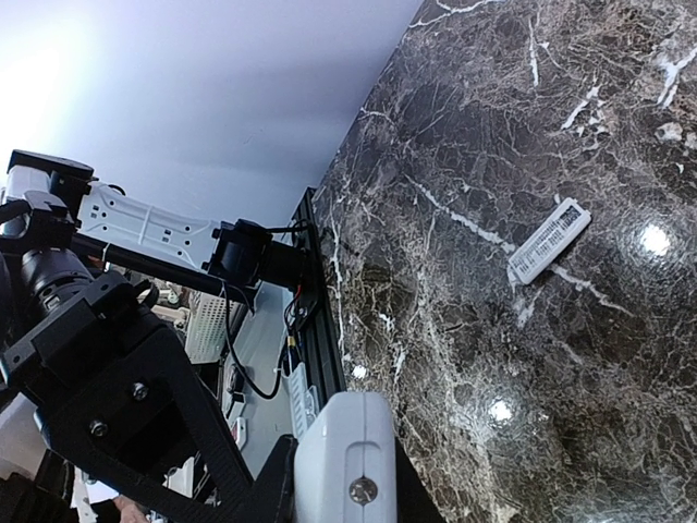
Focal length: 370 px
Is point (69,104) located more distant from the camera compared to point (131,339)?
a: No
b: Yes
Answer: b
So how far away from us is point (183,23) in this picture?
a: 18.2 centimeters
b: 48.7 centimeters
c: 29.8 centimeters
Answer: b
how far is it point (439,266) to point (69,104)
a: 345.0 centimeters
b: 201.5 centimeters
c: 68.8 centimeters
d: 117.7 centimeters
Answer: c
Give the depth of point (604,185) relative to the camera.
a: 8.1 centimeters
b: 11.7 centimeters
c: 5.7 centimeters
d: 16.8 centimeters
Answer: d
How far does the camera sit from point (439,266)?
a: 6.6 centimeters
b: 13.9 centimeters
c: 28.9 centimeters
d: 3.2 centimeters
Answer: c
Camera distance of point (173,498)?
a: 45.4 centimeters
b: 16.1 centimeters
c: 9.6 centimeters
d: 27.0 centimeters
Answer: c
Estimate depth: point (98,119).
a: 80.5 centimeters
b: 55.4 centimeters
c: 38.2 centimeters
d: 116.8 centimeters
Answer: b
